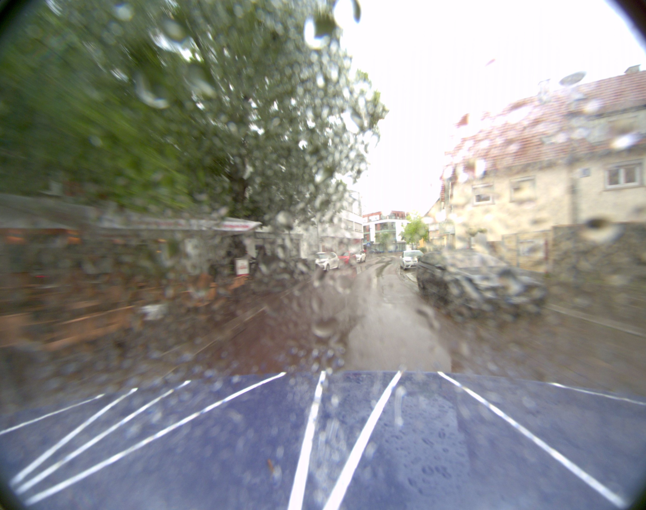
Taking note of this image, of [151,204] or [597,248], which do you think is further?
[597,248]

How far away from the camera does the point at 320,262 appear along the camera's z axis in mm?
16542

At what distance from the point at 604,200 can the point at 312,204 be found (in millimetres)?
14862

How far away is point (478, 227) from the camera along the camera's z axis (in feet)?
45.2

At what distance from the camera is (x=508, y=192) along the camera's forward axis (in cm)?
1329

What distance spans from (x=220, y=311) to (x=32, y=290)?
569cm

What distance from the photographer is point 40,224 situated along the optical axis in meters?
6.27

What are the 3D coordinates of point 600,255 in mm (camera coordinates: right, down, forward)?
(9765, -69, 8035)

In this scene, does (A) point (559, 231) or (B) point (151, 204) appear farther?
(A) point (559, 231)

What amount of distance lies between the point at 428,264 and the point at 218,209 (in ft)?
24.5

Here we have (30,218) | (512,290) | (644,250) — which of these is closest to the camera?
(512,290)

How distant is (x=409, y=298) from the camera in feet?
23.8

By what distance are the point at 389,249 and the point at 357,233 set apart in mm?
32654

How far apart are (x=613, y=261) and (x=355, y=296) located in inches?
357

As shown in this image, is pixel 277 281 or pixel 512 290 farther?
pixel 277 281

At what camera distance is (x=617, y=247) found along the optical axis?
7.81 m

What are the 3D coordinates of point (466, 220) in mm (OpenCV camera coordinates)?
(9038, -2355, 14370)

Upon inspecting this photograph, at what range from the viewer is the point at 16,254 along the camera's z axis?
25.6ft

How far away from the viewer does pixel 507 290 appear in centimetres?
457

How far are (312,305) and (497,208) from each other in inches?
523

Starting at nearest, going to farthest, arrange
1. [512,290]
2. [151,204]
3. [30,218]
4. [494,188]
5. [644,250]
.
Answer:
[151,204]
[512,290]
[30,218]
[644,250]
[494,188]

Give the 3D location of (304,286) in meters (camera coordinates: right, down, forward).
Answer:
(-0.91, 1.36, 10.66)

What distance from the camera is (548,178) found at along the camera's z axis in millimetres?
12412
